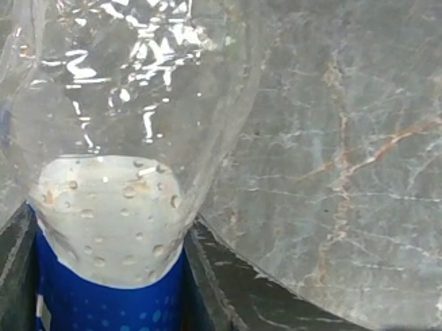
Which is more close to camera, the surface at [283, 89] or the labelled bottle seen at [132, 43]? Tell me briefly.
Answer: Going with the labelled bottle seen at [132, 43].
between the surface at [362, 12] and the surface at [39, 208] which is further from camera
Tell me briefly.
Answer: The surface at [362, 12], I'd say.
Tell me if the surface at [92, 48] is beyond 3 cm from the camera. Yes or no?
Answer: Yes.
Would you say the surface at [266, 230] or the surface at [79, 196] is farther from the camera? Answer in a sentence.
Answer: The surface at [266, 230] is farther.
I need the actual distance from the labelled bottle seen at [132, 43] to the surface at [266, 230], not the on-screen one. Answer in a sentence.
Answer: They're about 24.0 cm apart.
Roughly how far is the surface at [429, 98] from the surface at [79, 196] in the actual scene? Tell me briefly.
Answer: Roughly 29.6 cm in a straight line.
